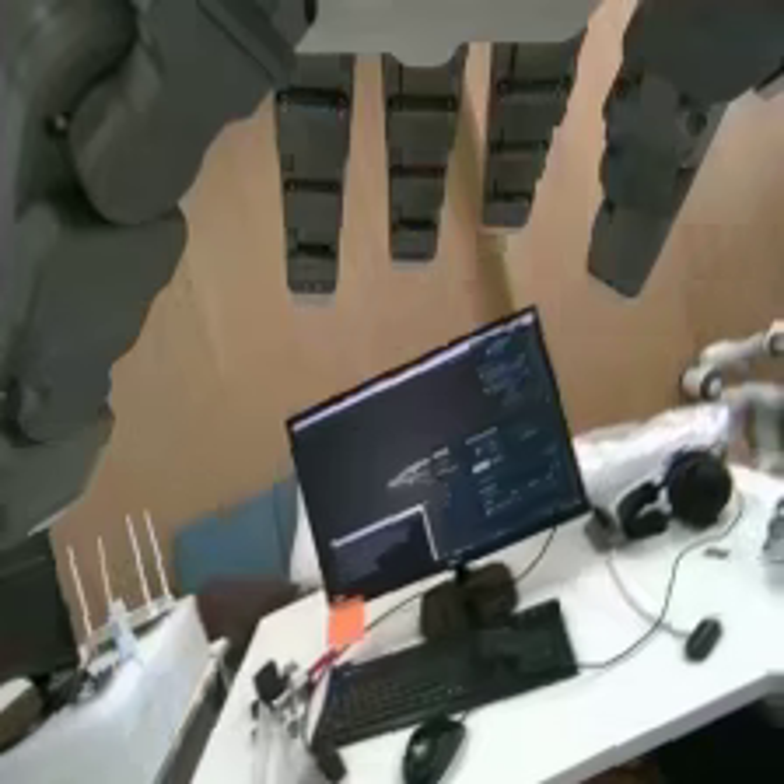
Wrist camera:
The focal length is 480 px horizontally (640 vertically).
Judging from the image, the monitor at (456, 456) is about 54.0 centimetres long.
